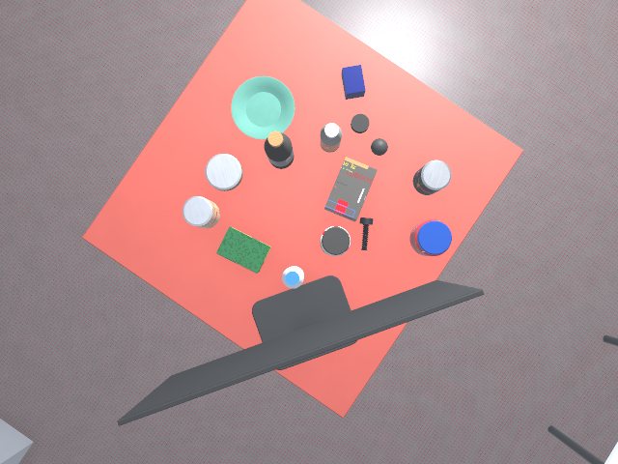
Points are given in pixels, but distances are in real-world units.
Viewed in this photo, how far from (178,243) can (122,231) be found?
0.135 meters

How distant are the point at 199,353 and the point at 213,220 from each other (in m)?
0.993

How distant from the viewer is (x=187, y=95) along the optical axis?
1511 millimetres

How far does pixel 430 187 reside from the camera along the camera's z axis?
1.377 m

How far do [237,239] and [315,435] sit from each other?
109.6 centimetres

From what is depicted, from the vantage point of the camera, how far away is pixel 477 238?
2.301 meters

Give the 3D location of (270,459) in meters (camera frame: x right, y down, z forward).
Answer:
(-0.137, 0.815, 2.278)

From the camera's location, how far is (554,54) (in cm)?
232.2

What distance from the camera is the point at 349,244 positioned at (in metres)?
1.346

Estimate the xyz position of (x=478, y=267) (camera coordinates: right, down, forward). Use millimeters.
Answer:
(613, 127, 2297)

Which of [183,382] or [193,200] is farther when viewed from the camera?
[193,200]

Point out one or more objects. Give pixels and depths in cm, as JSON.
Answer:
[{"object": "can", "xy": [432, 178], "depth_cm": 137.7}, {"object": "plate", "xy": [263, 106], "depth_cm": 150.5}]

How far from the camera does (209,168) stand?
1.469 meters

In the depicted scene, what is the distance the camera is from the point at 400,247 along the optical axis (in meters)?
1.494

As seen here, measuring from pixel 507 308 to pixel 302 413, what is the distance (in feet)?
2.714

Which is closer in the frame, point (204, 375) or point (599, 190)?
point (204, 375)

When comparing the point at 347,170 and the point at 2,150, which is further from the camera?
the point at 2,150

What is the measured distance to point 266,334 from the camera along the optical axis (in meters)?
1.479
